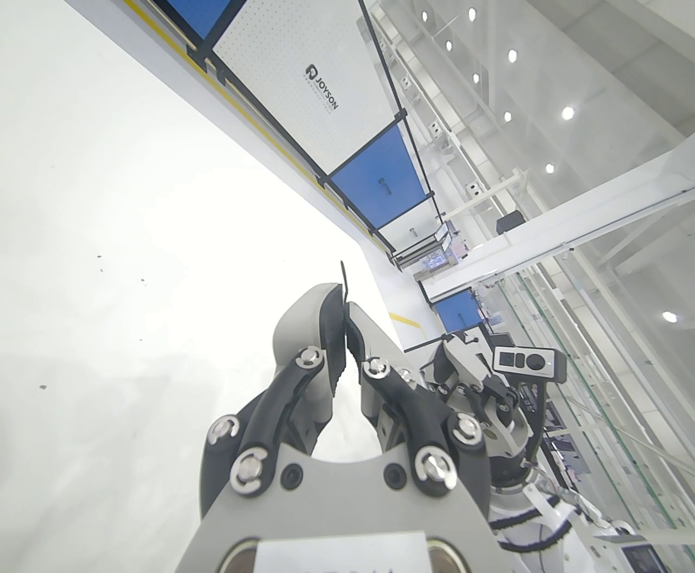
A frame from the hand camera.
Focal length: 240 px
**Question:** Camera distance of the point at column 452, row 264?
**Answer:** 3.25 metres from the camera.

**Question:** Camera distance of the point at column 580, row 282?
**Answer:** 3.46 metres from the camera.

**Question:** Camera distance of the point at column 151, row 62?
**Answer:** 1.10 metres from the camera.

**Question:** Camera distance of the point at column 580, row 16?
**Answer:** 2.48 metres from the camera.

